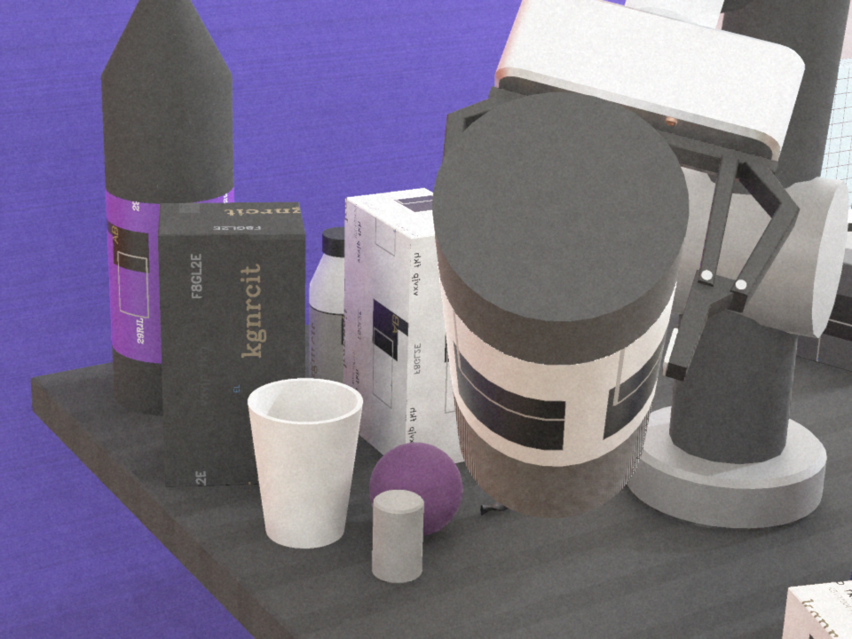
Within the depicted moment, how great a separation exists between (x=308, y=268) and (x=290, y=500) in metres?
0.52

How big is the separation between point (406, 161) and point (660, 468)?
540mm

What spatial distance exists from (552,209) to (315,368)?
2.058 feet

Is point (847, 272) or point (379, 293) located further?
point (847, 272)

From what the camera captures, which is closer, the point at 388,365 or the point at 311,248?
the point at 388,365

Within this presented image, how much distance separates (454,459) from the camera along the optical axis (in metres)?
1.11

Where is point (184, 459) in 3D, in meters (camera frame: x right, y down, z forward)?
(-0.154, 0.089, 1.063)

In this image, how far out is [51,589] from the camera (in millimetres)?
1441

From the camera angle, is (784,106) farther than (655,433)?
No

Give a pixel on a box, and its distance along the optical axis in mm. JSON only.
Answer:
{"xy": [397, 323], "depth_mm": 1072}

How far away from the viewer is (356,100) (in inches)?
57.15

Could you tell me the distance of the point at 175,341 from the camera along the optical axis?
40.71 inches

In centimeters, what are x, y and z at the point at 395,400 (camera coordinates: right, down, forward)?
(-2.0, 5.3, 109.1)

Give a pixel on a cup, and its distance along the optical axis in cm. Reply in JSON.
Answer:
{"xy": [305, 457], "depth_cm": 96.9}

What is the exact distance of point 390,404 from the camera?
109.8cm

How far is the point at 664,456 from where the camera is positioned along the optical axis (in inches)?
41.36

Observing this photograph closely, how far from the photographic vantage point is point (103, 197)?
4.436 feet

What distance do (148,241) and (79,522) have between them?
0.40 meters

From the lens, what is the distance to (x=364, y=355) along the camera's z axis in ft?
3.69
